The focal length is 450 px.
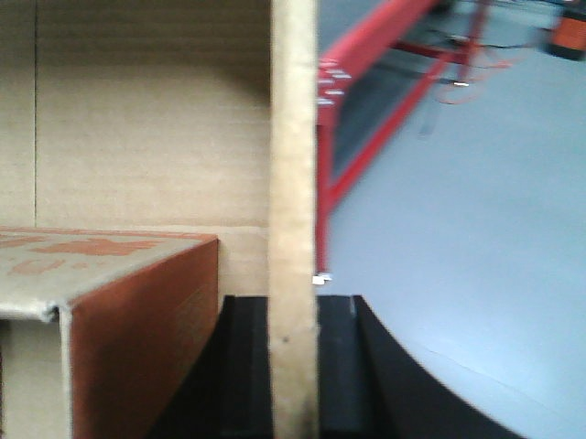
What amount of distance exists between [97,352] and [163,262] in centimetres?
4.8

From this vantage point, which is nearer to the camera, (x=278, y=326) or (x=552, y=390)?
(x=278, y=326)

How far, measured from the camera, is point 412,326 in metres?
1.071

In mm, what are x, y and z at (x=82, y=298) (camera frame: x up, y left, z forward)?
(-27, 61, 134)

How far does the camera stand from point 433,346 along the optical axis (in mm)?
1052

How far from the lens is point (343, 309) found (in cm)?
10.2

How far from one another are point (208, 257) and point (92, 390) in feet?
0.325

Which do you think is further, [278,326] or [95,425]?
[95,425]

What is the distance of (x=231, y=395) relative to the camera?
0.077 meters

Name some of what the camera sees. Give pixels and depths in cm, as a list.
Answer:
- small box (138, 330): 16.8 cm

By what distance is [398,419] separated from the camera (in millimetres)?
64

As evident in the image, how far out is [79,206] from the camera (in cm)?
27.0

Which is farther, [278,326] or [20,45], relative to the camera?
[20,45]

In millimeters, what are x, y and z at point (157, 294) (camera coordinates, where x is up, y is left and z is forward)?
(-36, 54, 182)

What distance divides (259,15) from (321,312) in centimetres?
20.2

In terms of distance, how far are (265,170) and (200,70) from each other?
0.066 metres

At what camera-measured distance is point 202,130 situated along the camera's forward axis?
25.6 cm

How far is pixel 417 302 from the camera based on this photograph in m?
1.093
